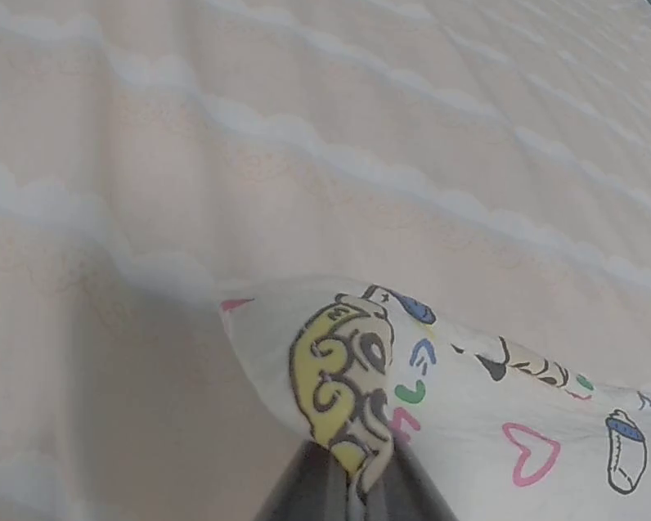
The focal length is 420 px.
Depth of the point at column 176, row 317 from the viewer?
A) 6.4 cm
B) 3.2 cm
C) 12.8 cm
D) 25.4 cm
C)

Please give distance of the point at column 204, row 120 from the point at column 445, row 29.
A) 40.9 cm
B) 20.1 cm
B)

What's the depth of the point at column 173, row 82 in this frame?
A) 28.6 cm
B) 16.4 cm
B)

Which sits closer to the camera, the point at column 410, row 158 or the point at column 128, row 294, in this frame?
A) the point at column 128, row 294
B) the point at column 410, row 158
A)

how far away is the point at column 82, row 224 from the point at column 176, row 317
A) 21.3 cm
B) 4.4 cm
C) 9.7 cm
B)

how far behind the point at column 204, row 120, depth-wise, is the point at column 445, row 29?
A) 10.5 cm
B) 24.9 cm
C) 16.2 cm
A)

